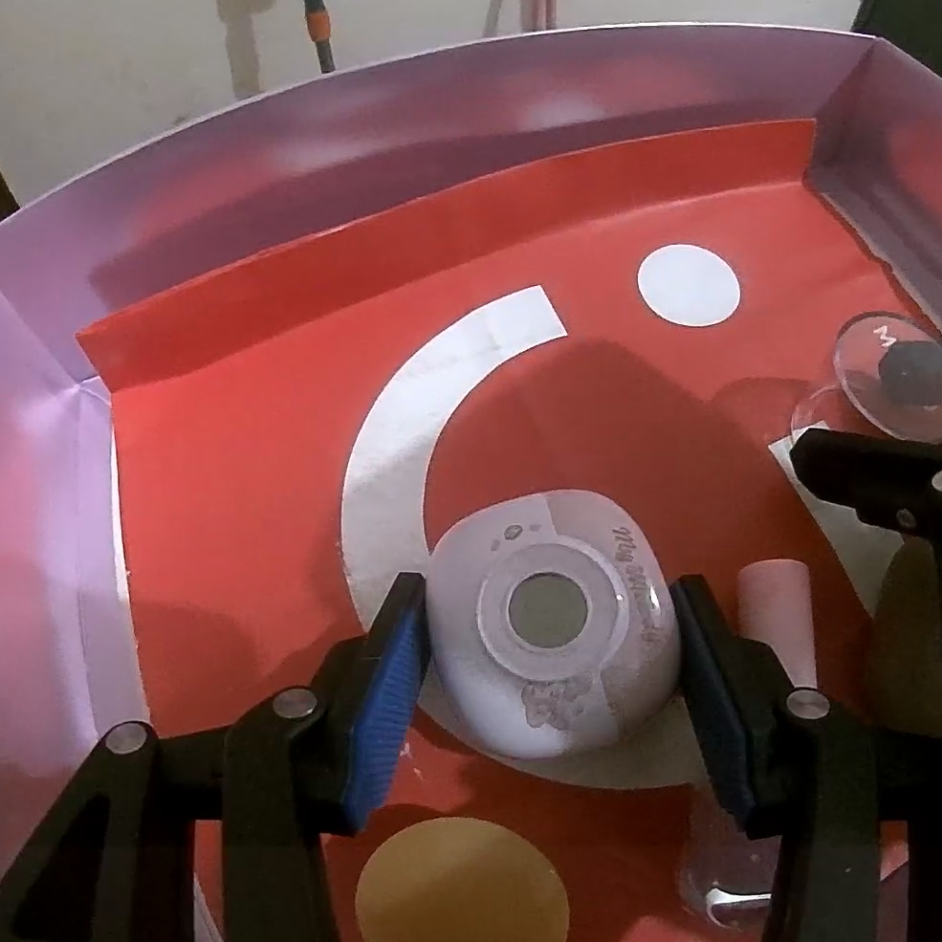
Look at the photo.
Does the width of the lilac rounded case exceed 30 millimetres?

Yes.

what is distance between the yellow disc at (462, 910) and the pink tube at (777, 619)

83 millimetres.

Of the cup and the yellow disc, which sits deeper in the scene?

The cup.

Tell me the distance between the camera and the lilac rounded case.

99 millimetres.

